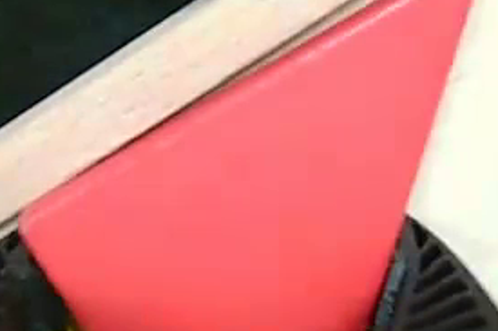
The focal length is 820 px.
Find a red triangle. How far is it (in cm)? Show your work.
Position in the image: (218, 255)
Edge pixels: (79, 177), (382, 276)
Size in pixels = sqrt((382 - 79)**2 + (276 - 177)**2) = 319 px
Physical size ~ 4.6 cm
Depth = focal length * physical size / size in pixels = 820 * 4.6 / 319 = 11.8 cm
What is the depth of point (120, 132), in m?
0.117
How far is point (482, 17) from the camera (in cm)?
11.8
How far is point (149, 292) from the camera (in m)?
0.119
